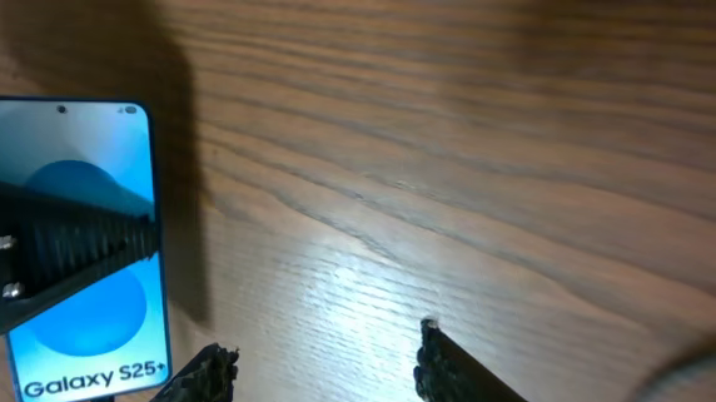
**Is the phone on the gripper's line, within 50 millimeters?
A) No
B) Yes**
A)

